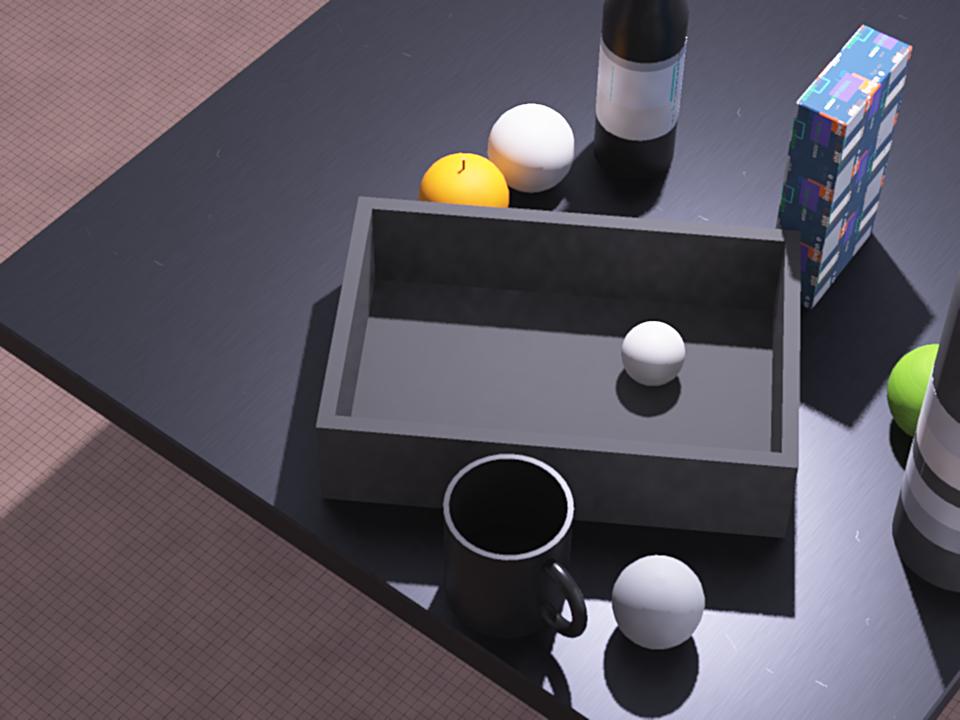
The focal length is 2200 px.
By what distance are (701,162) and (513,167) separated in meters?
0.153

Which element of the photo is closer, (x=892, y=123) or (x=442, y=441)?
(x=442, y=441)

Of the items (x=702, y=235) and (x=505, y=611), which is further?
(x=702, y=235)

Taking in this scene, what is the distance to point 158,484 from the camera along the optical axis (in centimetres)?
218.5

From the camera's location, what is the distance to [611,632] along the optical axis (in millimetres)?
1367

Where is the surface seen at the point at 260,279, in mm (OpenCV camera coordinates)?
(-155, -57, 1551)

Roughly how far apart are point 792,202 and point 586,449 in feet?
0.799

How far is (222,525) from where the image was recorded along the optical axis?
2154mm

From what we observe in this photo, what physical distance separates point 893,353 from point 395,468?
364 mm

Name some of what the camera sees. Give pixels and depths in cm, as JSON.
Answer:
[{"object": "box", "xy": [841, 156], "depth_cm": 142.3}]

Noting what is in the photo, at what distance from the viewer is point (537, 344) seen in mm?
1512

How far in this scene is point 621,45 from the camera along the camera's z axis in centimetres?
152.3

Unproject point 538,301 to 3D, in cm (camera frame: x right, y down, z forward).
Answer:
(4.1, -4.1, 153.6)

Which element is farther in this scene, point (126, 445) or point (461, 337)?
point (126, 445)

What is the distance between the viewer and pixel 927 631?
4.495ft

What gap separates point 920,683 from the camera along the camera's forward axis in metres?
1.346

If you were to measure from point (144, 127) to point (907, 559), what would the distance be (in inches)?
52.87

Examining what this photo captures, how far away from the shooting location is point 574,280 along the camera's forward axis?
1.529m
